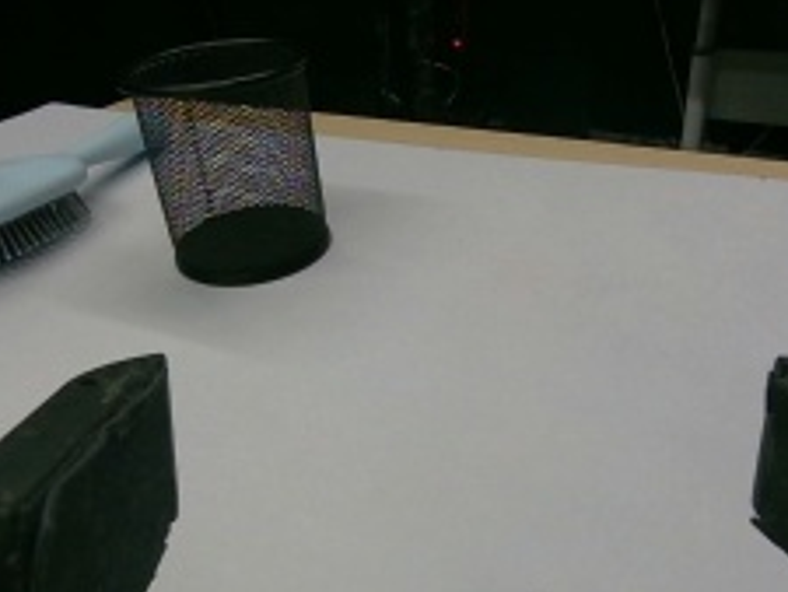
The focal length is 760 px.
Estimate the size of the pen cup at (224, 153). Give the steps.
Physical span ≈ 12.6 cm
Opposite edges: (209, 42), (243, 281)
Span in the image = √((243 - 209)² + (281 - 42)²) = 241 px
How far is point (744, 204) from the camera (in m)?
0.40
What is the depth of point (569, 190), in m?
0.44
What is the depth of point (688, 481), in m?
0.24
